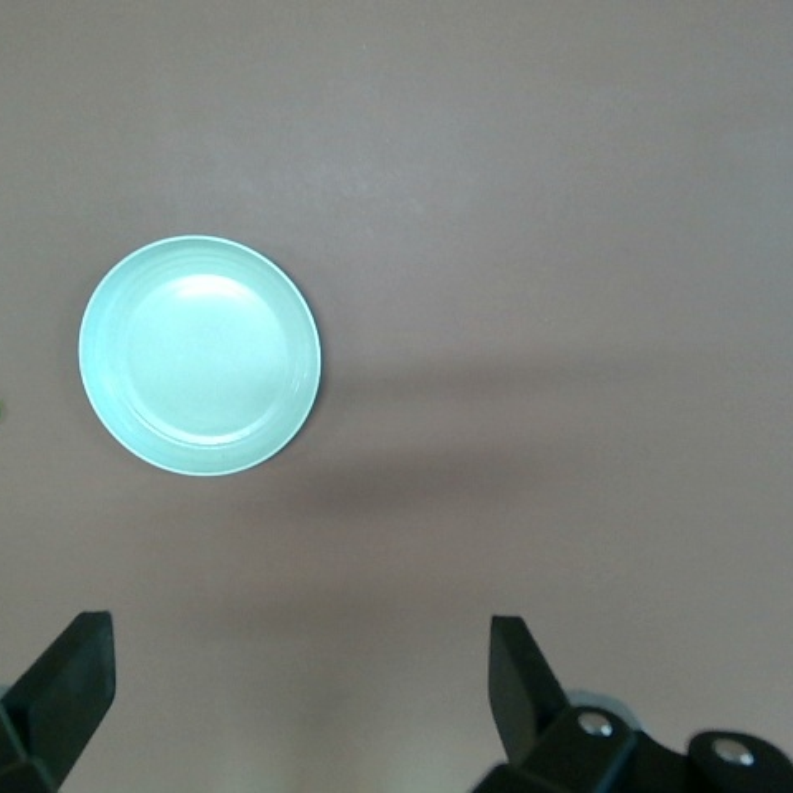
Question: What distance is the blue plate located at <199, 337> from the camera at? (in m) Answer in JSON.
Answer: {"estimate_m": 0.540}

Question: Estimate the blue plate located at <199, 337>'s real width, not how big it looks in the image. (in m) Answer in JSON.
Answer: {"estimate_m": 0.198}

